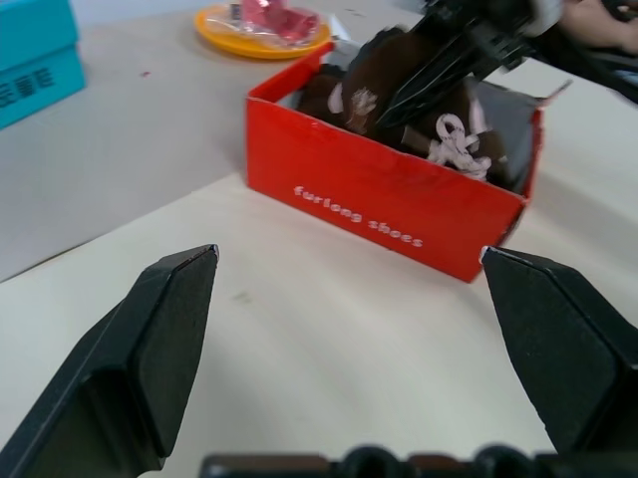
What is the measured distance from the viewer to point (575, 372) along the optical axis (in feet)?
0.222

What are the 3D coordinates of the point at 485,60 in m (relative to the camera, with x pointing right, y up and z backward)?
(0.093, 0.101, -0.217)

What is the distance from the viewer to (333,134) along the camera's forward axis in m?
0.246

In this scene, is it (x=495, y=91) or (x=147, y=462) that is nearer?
(x=147, y=462)

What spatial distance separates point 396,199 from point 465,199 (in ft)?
0.141

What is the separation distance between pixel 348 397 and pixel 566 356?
15.8 centimetres

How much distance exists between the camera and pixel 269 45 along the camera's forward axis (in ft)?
1.597

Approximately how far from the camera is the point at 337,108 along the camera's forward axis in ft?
0.979

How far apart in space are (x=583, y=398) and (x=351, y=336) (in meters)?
0.178

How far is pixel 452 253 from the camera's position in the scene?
26.4cm

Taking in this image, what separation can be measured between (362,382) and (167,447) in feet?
0.533

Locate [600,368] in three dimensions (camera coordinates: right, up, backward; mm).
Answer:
(45, -21, -62)

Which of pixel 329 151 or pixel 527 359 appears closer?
pixel 527 359

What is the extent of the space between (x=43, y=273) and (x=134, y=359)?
0.236 meters

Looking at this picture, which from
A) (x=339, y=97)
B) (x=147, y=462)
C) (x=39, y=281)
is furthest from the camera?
(x=339, y=97)

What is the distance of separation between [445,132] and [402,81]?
1.65 inches

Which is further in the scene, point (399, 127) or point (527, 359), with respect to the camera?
point (399, 127)

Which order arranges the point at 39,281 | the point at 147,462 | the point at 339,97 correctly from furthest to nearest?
the point at 339,97
the point at 39,281
the point at 147,462

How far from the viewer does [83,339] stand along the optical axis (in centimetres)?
6.5

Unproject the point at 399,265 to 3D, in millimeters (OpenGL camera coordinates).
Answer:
(58, -18, -284)

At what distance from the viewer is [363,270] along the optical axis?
27.9 centimetres

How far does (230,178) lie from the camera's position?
0.331 meters

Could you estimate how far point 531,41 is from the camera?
8.07 inches
